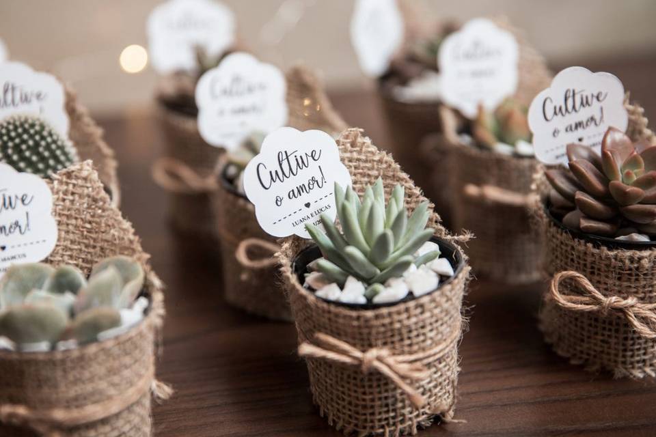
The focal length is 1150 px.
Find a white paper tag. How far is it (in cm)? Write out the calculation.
Pixel: (294, 180)
Endpoints: (270, 233), (319, 131)
Span in the image = √((319 − 270)² + (233 − 131)²) = 113 px
Physical span ≈ 4.0 cm
Distance from the camera = focal length × physical span / span in the image = 1150 × 4.0 / 113 = 40.7 cm
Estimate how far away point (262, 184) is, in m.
0.407
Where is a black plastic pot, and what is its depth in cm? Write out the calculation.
Pixel: (316, 254)
Endpoints: (296, 274), (464, 266)
Span in the image = √((464 − 296)² + (274 − 266)²) = 168 px
Physical span ≈ 5.9 cm
Distance from the camera = focal length × physical span / span in the image = 1150 × 5.9 / 168 = 40.4 cm
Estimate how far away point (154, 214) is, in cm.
57.1
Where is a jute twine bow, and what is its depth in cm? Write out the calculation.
Pixel: (379, 361)
Endpoints: (298, 347), (430, 372)
Span in the image = √((430 − 298)² + (372 − 347)²) = 134 px
Physical span ≈ 4.3 cm
Distance from the camera = focal length × physical span / span in the image = 1150 × 4.3 / 134 = 36.9 cm
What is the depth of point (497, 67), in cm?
53.2
